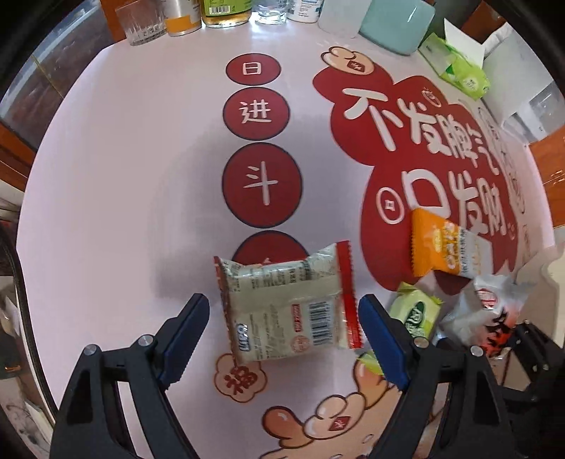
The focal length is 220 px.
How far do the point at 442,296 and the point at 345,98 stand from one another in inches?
7.87

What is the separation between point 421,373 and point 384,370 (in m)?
0.023

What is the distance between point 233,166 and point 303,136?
0.059m

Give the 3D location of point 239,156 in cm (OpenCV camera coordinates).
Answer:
(-2.9, -5.9, 14.5)

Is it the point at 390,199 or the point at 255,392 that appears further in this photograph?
the point at 390,199

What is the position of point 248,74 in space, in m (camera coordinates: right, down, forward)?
(-0.031, -0.158, 0.162)

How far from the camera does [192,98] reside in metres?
0.151

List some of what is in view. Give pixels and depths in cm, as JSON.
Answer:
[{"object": "pink printed tablecloth", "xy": [123, 176], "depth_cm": 13.3}]

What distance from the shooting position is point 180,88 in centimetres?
15.2

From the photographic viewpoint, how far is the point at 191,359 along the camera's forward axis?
11.7 cm

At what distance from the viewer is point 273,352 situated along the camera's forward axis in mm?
112

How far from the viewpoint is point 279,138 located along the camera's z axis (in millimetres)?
151

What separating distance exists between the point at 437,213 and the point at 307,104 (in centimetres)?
15.0

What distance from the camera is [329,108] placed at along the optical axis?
0.535 feet

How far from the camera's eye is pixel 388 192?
15.4 centimetres

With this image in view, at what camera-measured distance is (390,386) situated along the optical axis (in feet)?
0.416

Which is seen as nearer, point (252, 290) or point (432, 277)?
point (252, 290)

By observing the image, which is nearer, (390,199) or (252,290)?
(252,290)
